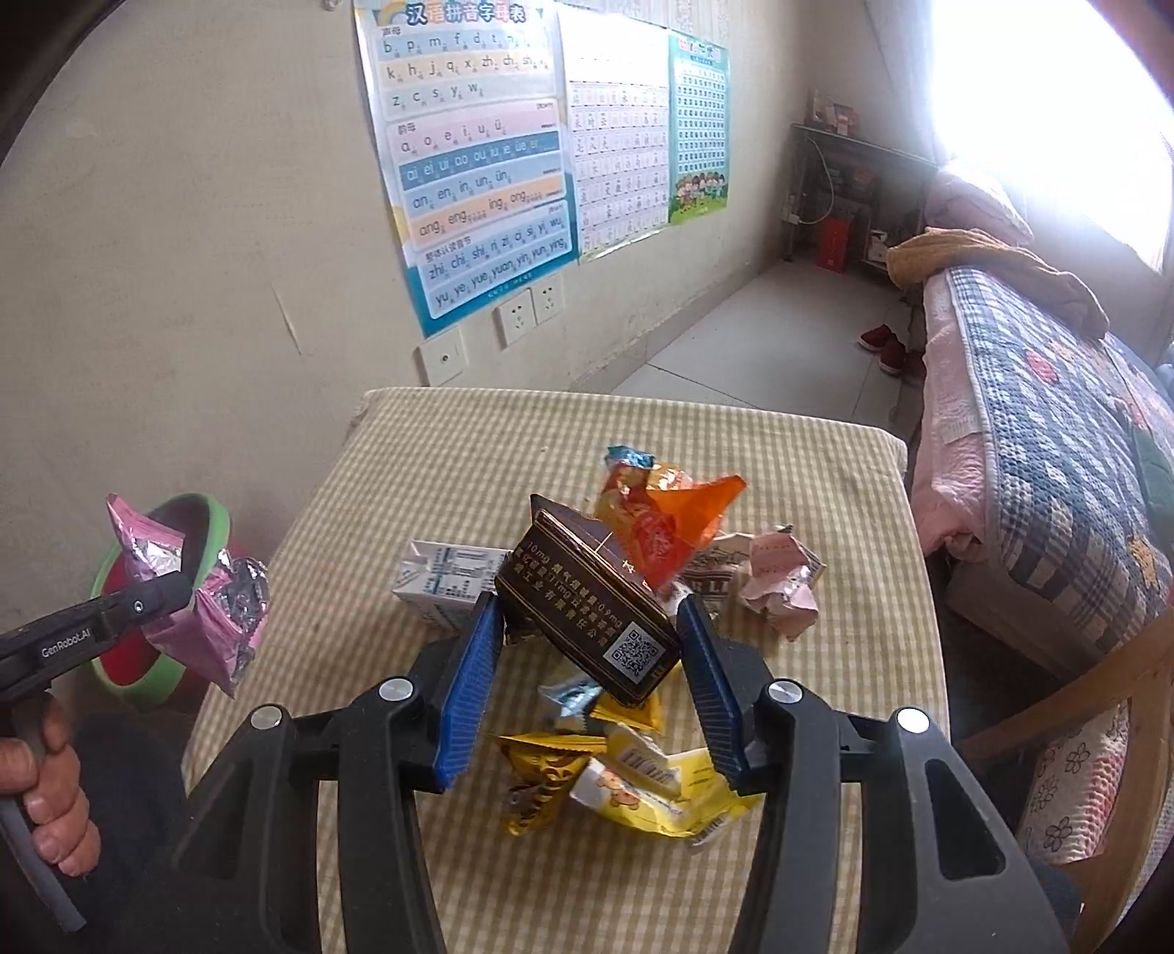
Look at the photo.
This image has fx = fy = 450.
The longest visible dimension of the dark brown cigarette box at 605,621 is 5.1 centimetres.
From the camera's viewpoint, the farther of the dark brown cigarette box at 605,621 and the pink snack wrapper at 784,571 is the pink snack wrapper.
